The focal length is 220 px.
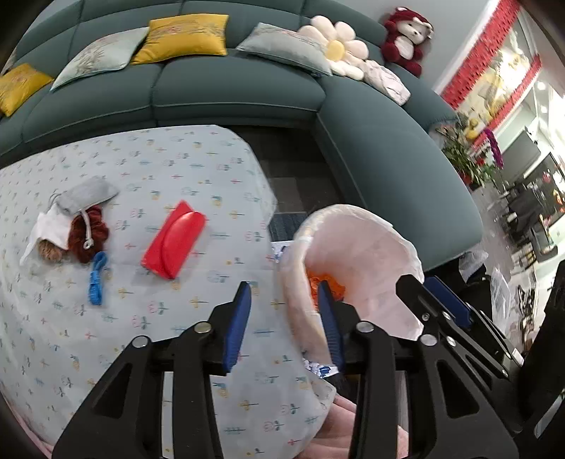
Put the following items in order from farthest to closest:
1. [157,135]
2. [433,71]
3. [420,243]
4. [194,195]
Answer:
[433,71]
[420,243]
[157,135]
[194,195]

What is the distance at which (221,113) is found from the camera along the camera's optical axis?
0.720m

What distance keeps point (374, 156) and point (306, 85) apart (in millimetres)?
442

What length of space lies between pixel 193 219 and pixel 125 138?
0.269 metres

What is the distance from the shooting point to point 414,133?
819 mm

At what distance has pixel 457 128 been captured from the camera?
1.159m

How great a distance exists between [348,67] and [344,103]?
544mm

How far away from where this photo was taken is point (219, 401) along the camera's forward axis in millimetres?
178

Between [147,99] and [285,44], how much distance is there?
61.3 centimetres

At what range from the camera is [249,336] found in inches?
9.00

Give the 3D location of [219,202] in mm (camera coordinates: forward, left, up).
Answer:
(307, 93, 39)

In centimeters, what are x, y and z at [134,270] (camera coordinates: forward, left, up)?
(22.2, 18.7, -5.2)

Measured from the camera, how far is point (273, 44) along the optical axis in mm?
682

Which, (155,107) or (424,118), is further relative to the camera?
(424,118)

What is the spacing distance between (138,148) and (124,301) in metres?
0.272

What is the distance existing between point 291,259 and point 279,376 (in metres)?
0.146

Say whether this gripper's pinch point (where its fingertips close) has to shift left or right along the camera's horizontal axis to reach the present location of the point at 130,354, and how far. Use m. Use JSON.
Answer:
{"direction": "left", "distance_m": 0.056}

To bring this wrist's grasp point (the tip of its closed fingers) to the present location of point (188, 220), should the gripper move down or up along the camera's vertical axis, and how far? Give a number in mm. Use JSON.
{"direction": "up", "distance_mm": 46}

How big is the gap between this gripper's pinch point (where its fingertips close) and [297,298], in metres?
0.119

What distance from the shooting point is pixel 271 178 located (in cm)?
96.8

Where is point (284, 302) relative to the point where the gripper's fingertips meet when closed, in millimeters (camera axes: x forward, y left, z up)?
(132, -2, -56)

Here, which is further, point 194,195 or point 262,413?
point 194,195

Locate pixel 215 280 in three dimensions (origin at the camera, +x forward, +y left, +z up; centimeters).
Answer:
(25.1, 8.2, -6.2)

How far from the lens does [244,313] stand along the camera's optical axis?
100mm

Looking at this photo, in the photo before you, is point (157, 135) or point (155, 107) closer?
point (157, 135)

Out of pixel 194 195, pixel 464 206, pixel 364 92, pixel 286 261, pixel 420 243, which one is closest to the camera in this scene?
pixel 286 261

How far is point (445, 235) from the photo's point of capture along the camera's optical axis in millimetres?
549
